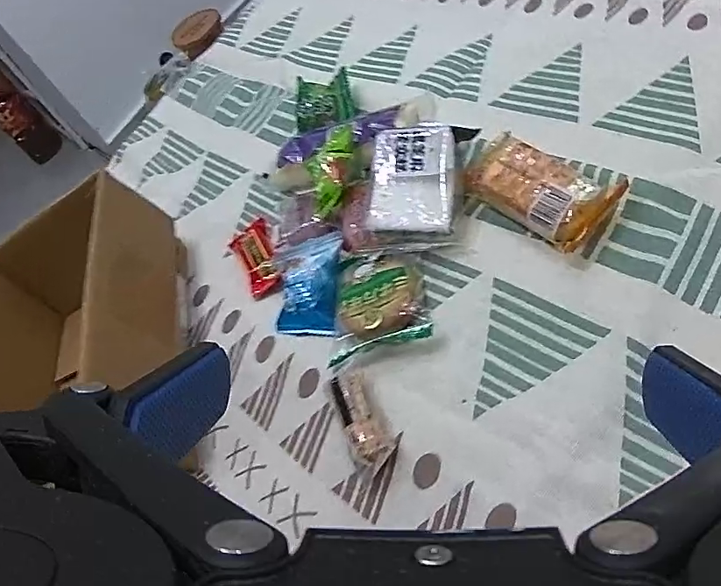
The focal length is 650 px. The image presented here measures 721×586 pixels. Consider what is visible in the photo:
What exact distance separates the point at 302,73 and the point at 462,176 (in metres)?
0.25

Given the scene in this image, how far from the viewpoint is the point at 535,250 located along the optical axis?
1.108 ft

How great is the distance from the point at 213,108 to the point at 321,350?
332 mm

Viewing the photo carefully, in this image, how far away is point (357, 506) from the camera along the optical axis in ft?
1.02

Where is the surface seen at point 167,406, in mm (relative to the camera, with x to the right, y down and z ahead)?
(-34, 21, 111)

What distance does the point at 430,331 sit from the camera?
330 mm

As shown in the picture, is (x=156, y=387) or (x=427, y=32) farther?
(x=427, y=32)

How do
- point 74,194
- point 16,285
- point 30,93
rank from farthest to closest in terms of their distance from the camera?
point 30,93 > point 16,285 > point 74,194

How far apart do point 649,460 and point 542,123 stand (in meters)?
0.22

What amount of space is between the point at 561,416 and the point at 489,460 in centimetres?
3.8

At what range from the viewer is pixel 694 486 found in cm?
6.5

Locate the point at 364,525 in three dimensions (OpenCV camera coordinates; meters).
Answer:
(0.000, 0.113, 0.303)

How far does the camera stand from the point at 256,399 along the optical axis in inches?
15.00

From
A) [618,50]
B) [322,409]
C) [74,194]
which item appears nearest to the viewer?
[322,409]

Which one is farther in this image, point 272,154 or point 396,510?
point 272,154

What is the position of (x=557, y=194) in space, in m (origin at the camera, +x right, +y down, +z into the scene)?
(0.099, -0.049, 0.318)

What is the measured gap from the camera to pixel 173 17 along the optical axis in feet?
4.96

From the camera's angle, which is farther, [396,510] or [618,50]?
[618,50]

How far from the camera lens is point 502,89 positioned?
0.42 meters

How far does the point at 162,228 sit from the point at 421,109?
20.3cm

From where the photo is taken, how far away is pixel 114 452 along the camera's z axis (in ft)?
0.25

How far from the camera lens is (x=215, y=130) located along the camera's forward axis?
58.2 cm

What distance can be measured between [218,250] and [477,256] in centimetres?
21.4
